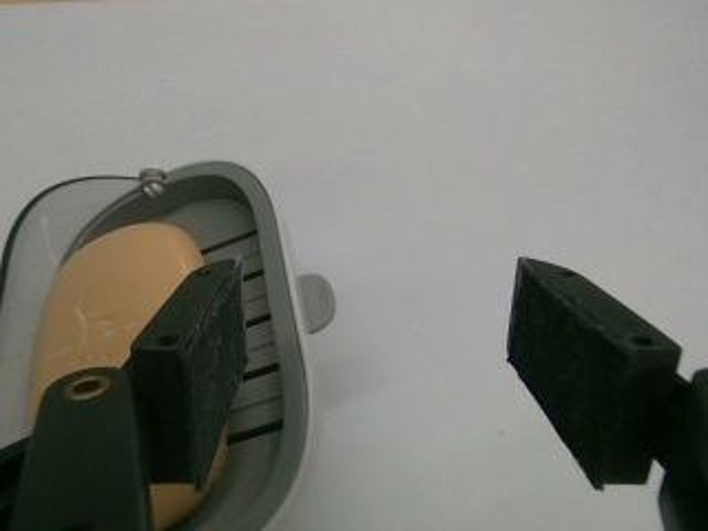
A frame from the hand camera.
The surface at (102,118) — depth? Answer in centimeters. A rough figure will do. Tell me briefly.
Looks like 25 centimetres.

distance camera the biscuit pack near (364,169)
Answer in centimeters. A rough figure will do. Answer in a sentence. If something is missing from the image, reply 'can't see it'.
can't see it

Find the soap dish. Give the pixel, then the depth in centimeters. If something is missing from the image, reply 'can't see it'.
(286,288), 15 centimetres

